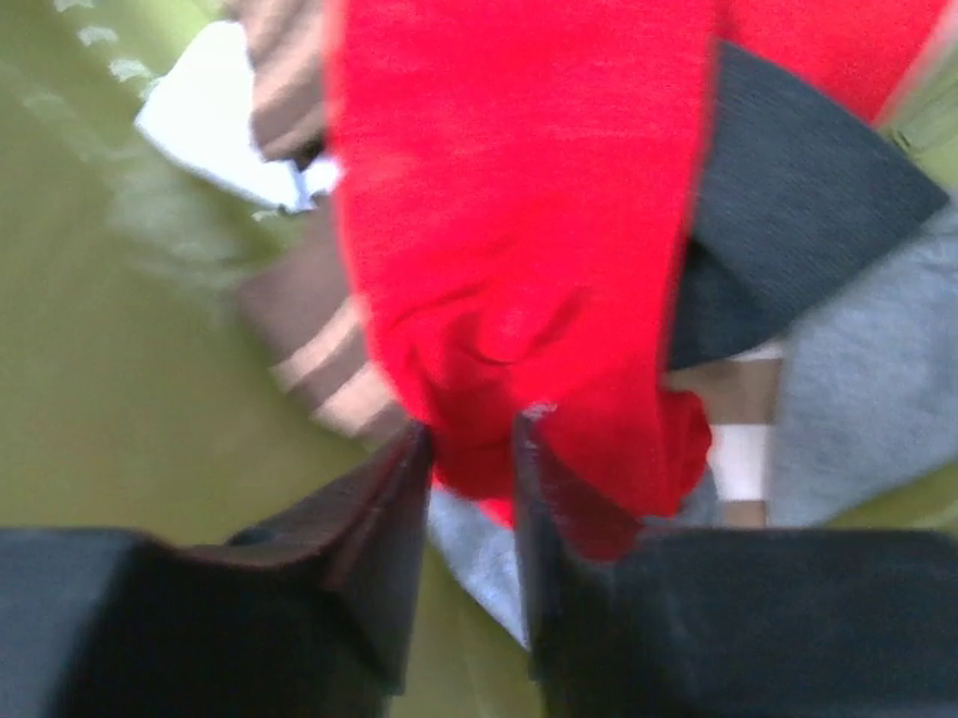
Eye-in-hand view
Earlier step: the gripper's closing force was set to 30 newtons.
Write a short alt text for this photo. A dark gripper reaches toward a pile of colourful sock-like fabric on a green surface.
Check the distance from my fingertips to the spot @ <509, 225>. The spot @ <509, 225> lies roughly 5.4 centimetres from the fingertips.
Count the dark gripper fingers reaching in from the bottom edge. Two fingers
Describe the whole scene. A wrist or gripper camera looks down at a loose pile of fabric items that look like socks, lying on a shiny olive-green surface. A bright red piece lies on top, with dark grey, light grey, white and brown striped pieces around and under it. Two dark gripper fingers reach in from the bottom, and the picture is somewhat blurry.
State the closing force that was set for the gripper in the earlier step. The closing force was set to 30 newtons.
